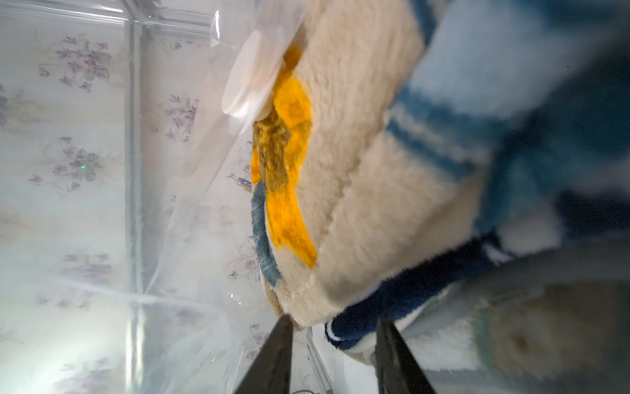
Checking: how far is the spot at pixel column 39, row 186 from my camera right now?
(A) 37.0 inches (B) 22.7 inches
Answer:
B
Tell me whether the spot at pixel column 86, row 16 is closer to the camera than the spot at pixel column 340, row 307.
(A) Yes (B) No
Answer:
B
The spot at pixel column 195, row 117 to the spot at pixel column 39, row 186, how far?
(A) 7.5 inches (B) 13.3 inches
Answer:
B
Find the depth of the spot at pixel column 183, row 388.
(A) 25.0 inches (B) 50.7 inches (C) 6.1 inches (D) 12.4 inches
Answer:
A
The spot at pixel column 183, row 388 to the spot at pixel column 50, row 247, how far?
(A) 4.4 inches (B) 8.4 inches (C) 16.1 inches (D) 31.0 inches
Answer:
C
